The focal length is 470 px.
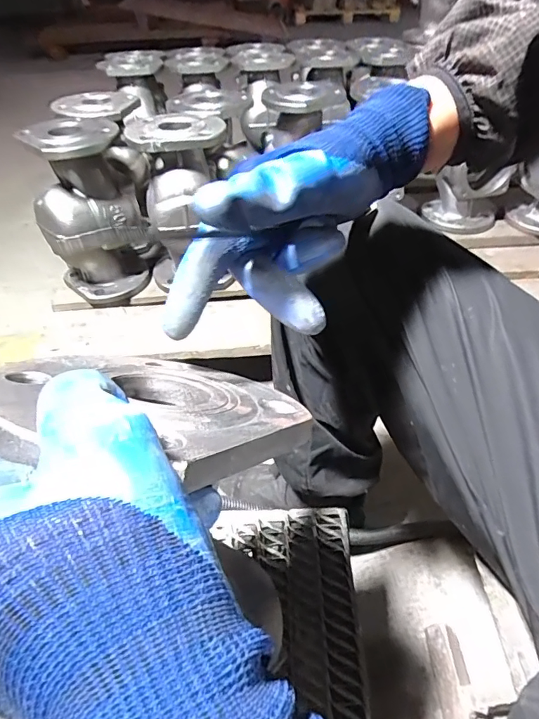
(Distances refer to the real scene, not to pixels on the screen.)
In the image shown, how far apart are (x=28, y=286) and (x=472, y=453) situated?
44.36 inches

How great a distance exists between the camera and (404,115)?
27.8 centimetres

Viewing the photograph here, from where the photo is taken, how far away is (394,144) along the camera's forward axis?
0.918 feet

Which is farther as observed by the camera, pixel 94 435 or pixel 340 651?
pixel 340 651

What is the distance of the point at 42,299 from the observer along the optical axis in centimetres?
110.6

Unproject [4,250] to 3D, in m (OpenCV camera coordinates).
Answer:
(-0.706, -0.290, 1.244)

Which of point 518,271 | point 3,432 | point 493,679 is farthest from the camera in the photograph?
point 518,271

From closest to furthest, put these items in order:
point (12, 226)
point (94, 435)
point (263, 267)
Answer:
point (94, 435)
point (263, 267)
point (12, 226)

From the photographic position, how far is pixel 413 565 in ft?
2.101

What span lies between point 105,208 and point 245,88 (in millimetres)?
698

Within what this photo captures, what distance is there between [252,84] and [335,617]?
1190mm

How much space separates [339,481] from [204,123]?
60.4 cm

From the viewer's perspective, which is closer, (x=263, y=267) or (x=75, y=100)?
(x=263, y=267)

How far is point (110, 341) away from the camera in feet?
2.508

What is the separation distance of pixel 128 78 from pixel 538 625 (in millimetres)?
1282

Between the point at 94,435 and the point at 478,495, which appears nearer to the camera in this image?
the point at 94,435

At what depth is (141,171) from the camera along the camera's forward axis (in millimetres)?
903

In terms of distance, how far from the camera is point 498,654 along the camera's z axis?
1.752 feet

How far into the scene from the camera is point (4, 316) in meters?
1.050

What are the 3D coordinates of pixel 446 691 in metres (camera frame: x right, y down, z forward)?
(0.197, 0.370, 0.519)

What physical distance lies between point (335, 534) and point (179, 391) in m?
0.271

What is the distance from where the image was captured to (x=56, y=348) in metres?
0.763

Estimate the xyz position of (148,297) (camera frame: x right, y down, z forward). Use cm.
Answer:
(-23.1, -11.8, 88.9)
